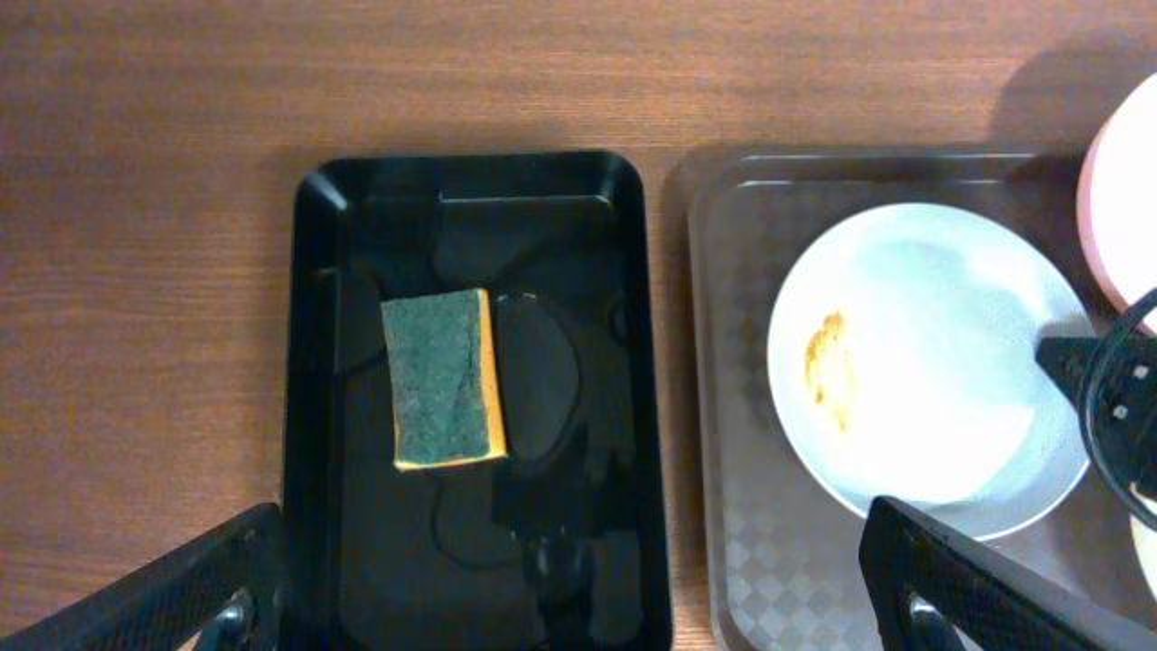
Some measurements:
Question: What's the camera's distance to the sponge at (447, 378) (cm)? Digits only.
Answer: 30.6

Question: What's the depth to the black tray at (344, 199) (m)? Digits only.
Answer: 0.345

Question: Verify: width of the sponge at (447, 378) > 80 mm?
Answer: No

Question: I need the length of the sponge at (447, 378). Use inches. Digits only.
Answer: 3.5

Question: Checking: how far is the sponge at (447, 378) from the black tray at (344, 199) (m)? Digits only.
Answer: 0.130

